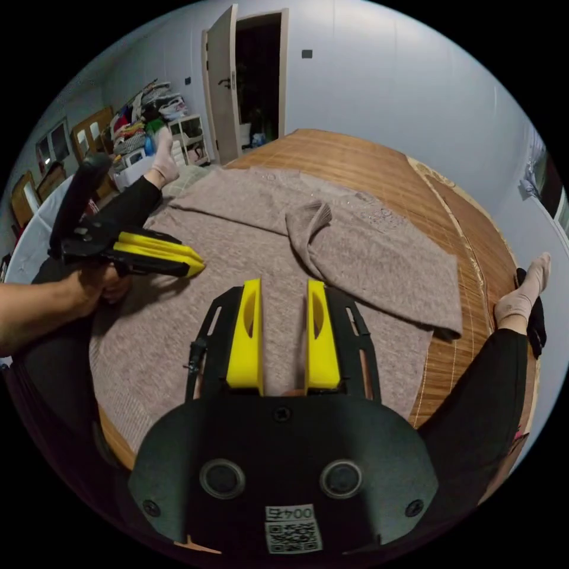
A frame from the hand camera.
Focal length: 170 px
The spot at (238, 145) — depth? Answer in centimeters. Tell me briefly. In camera coordinates, the spot at (238, 145) has a depth of 114.0 centimeters.
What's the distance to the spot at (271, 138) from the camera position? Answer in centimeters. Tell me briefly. The estimated depth of the spot at (271, 138) from the camera is 228.8 centimeters.
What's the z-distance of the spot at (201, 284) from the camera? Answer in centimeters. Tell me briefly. From where the picture was taken, the spot at (201, 284) is about 19.9 centimeters away.
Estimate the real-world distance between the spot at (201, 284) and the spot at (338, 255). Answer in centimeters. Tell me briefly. Between the spot at (201, 284) and the spot at (338, 255), the distance is 19.0 centimeters.
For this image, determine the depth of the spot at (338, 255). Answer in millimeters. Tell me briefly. The distance between the lens and the spot at (338, 255) is 225 millimeters.
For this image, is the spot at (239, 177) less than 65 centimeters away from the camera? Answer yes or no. yes
